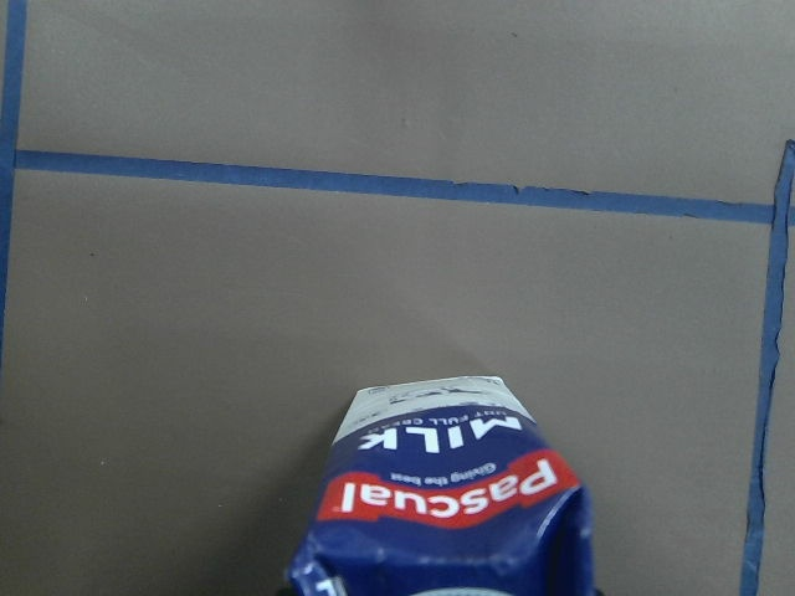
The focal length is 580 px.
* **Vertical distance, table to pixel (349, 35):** 0 millimetres
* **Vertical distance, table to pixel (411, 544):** 175 millimetres
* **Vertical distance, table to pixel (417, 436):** 130 millimetres
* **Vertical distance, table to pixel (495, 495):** 162 millimetres
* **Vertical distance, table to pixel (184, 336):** 0 millimetres
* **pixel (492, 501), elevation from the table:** 164 millimetres
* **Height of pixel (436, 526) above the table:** 169 millimetres
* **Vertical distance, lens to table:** 296 millimetres
